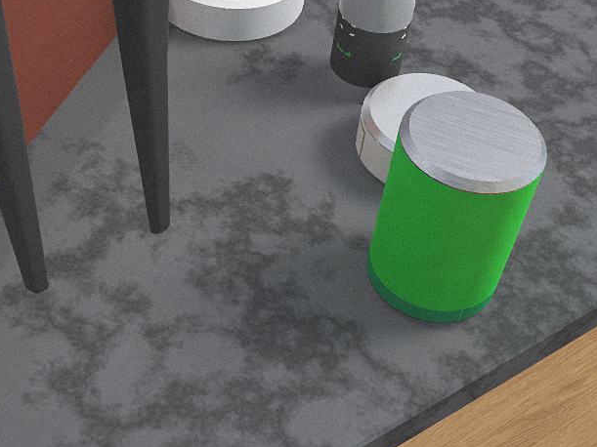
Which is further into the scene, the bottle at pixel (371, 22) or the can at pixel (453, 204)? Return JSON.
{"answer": "bottle"}
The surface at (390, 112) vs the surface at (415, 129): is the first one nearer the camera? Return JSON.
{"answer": false}
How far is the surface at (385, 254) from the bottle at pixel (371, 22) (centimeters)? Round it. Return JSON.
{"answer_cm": 17}
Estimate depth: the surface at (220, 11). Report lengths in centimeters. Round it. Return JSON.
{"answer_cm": 69}
